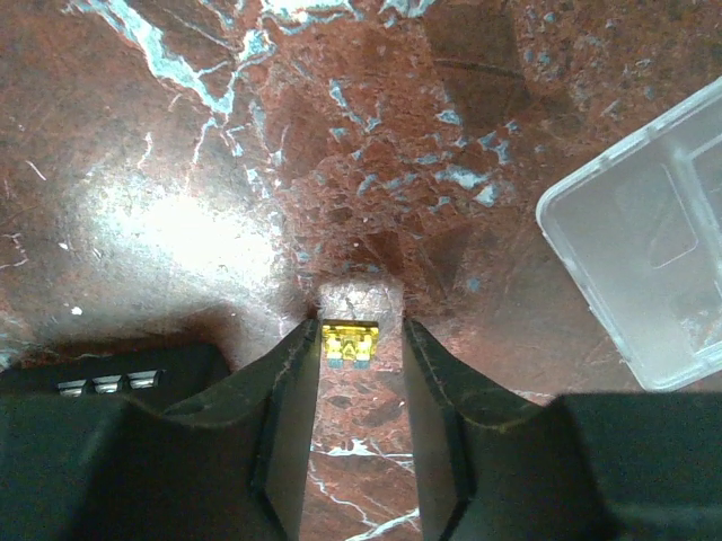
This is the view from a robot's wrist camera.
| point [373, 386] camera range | 16 cm |
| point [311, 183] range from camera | 12 cm |
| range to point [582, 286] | 12 cm |
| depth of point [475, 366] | 16 cm |
